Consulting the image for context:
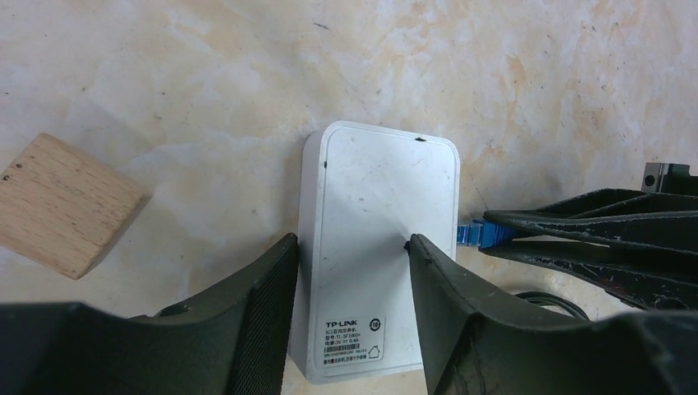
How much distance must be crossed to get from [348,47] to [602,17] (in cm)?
21.0

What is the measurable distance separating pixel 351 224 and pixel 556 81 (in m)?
0.182

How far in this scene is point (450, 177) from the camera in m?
0.162

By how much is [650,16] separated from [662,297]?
0.254 metres

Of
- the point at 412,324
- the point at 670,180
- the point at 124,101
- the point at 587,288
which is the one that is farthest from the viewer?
the point at 587,288

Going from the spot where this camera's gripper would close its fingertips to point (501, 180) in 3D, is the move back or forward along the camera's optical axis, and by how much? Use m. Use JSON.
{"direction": "forward", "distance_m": 0.059}

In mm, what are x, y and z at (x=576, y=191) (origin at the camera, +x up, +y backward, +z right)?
(4, -238, 149)

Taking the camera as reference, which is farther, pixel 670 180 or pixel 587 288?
pixel 587 288

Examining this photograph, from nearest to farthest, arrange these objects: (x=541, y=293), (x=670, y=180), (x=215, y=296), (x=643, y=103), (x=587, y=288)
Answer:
(x=215, y=296)
(x=670, y=180)
(x=541, y=293)
(x=587, y=288)
(x=643, y=103)

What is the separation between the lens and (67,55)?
12.0cm

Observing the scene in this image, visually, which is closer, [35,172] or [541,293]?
[35,172]

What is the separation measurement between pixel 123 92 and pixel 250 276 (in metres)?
0.086

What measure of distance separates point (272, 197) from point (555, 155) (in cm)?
18.4

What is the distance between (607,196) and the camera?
192 millimetres

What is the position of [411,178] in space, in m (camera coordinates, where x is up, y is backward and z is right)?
(0.008, -0.153, 0.025)

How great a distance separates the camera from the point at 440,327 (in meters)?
0.094

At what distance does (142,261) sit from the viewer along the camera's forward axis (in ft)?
0.424

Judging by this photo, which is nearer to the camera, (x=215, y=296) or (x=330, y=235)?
(x=215, y=296)

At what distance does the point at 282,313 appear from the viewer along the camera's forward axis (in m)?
0.111

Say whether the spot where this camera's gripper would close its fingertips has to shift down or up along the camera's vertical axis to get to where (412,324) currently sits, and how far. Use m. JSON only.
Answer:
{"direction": "down", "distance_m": 0.035}

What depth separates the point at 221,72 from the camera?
0.465ft

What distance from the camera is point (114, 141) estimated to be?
12.6cm

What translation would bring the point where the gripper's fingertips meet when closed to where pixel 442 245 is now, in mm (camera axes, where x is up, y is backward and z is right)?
(-2, -11, 39)

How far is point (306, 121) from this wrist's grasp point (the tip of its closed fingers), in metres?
0.057

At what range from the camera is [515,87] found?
0.700ft

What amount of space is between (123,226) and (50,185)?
0.82 inches

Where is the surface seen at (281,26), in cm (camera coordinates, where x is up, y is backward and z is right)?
(7.4, -15.2, -3.1)
